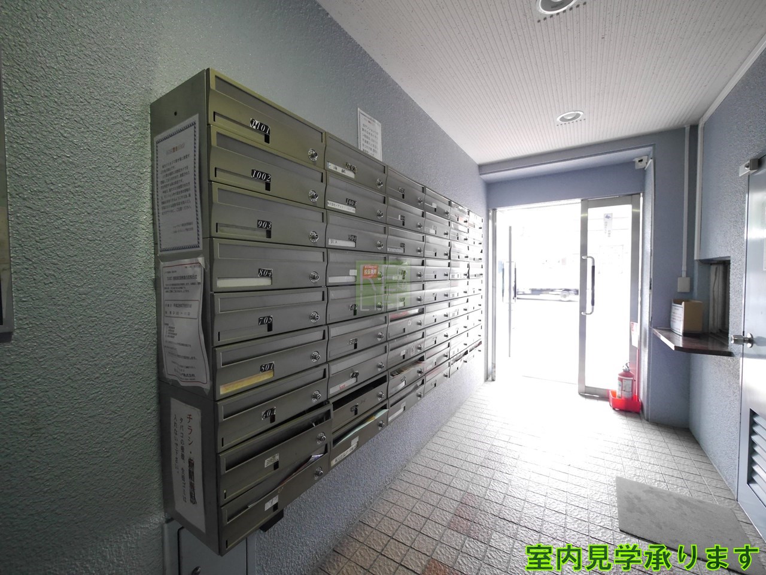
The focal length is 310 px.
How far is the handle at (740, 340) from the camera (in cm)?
165.5
